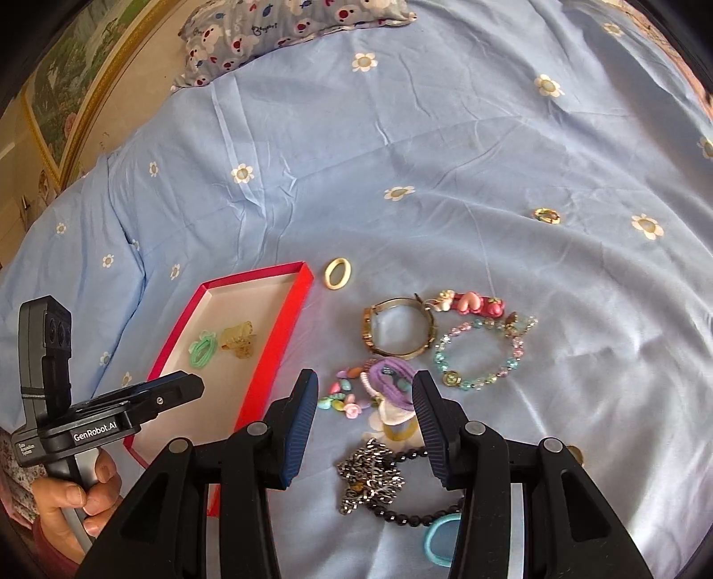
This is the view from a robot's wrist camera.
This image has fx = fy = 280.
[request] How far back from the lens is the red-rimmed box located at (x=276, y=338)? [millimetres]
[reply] Roughly 257 millimetres.
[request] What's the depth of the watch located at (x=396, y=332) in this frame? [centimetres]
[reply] The watch located at (x=396, y=332) sits about 22.9 centimetres away.
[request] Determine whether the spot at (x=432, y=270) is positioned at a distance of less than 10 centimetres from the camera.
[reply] No
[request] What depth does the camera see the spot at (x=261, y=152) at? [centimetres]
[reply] Its depth is about 46.3 centimetres.
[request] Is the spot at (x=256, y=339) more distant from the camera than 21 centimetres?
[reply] Yes
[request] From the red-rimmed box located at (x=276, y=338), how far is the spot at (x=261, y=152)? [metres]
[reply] It comes to 0.415 metres.
